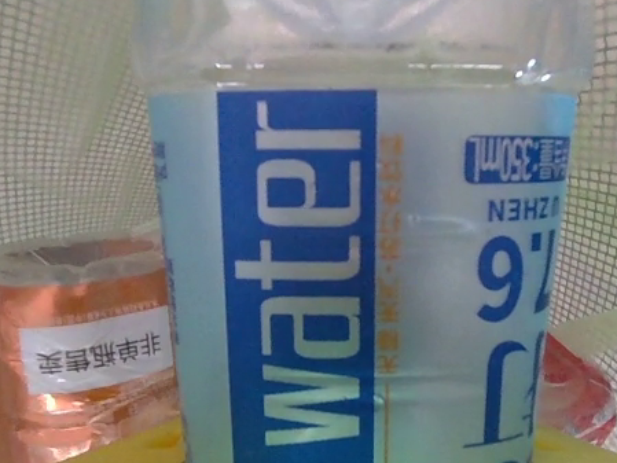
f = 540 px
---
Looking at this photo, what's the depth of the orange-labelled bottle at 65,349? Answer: Approximately 10.6 centimetres.
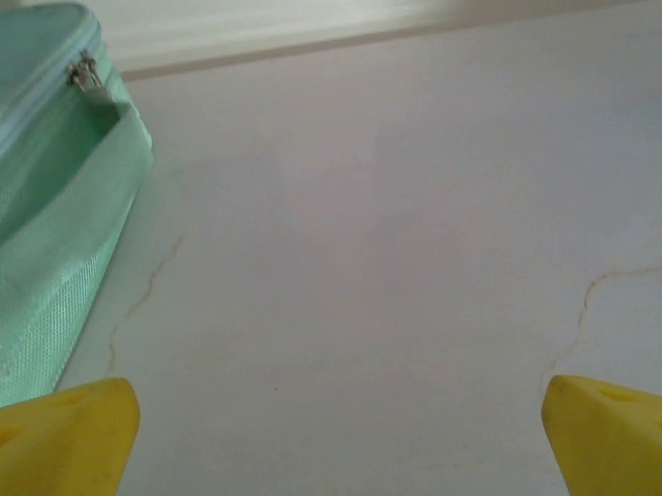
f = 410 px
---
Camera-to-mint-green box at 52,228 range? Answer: 17.2 centimetres.
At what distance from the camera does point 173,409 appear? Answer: 16.3 centimetres from the camera.
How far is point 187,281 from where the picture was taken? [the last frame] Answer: It's about 20.7 centimetres away.
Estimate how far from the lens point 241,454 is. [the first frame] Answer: 6.0 centimetres.
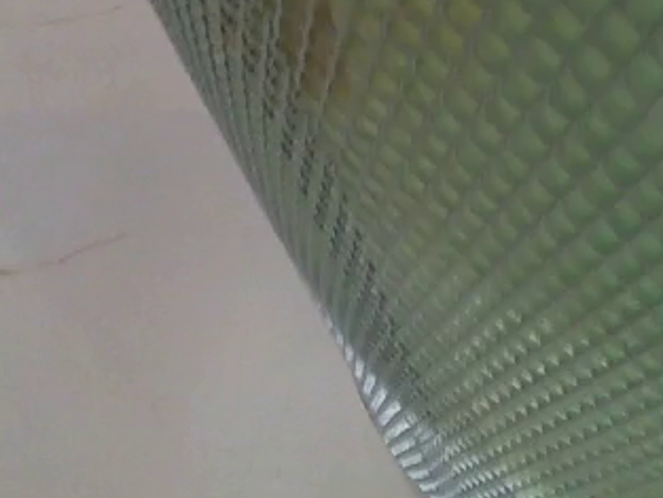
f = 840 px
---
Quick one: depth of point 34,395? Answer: Looks like 25.1 centimetres.
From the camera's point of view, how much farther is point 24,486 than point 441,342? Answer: That's about 13.0 centimetres.
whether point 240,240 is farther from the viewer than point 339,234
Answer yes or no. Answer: yes
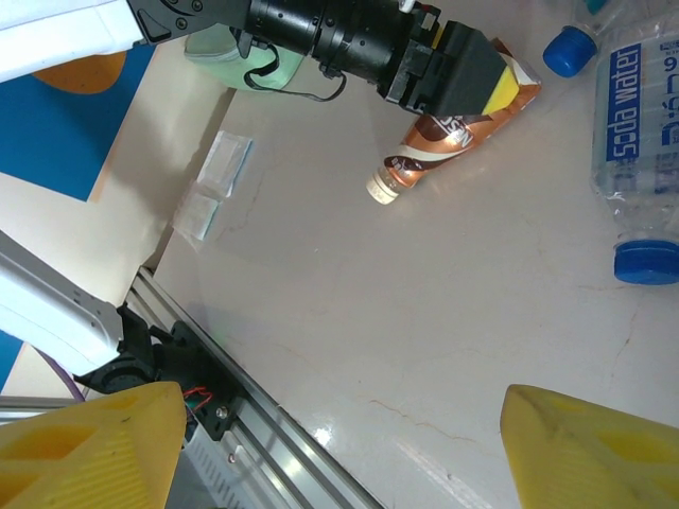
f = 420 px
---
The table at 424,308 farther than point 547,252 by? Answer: Close to 5.4 centimetres.
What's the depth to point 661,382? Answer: 24.0 centimetres.
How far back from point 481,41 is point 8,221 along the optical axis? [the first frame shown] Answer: Looks like 12.0 centimetres.
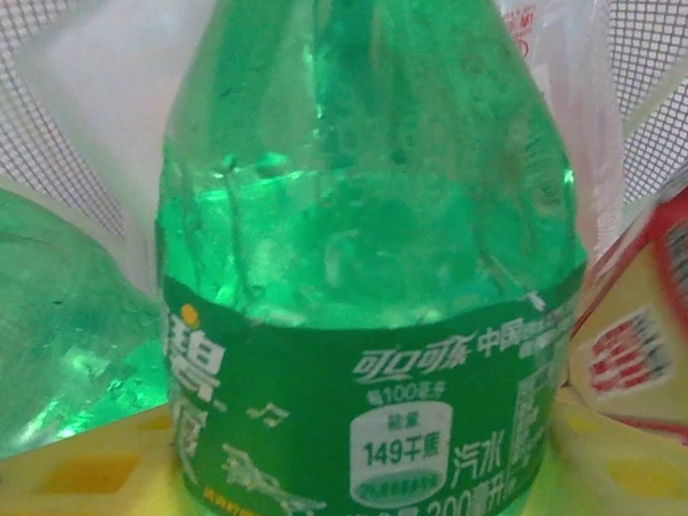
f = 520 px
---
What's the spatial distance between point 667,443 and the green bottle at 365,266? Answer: Roughly 5.3 centimetres.
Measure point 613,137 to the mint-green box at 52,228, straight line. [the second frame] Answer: Roughly 30.8 centimetres.
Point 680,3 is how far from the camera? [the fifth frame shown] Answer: Approximately 26.8 centimetres.
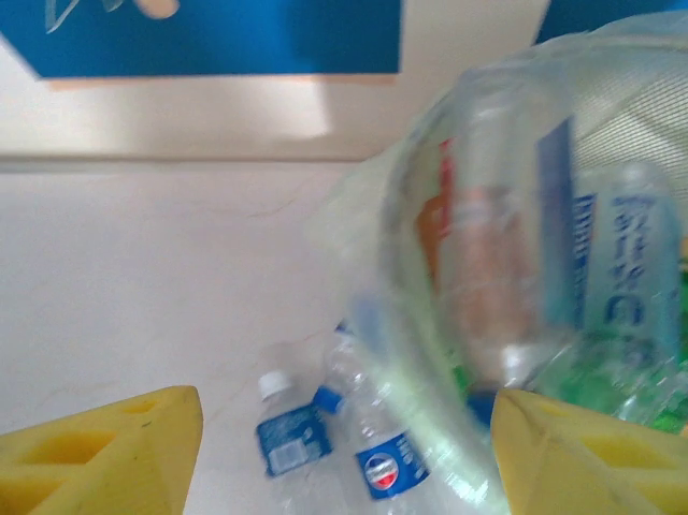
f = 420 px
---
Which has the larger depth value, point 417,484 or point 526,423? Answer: My answer is point 417,484.
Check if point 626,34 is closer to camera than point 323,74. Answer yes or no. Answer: yes
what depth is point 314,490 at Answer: I'd estimate 40.0 centimetres.
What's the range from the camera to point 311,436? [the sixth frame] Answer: Roughly 36.9 centimetres from the viewpoint.
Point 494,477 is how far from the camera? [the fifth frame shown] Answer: About 6.6 centimetres from the camera.
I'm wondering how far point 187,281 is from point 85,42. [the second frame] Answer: Approximately 14.1 centimetres.
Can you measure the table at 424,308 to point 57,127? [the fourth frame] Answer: The distance is about 61.2 centimetres.
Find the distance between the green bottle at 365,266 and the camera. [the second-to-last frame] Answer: 5.6 centimetres from the camera.
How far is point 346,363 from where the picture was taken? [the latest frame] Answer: It's 42.0 centimetres away.
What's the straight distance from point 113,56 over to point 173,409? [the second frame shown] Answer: It's about 38.2 centimetres.
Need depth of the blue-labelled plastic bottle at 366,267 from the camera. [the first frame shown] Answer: It's 5.5 centimetres away.
